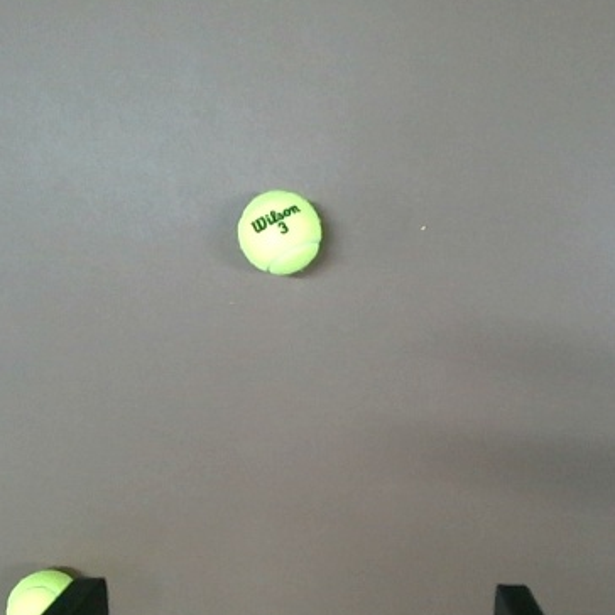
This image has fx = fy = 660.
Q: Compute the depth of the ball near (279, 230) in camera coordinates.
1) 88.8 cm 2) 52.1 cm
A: 2
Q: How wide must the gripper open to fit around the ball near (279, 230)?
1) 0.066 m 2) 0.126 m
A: 1
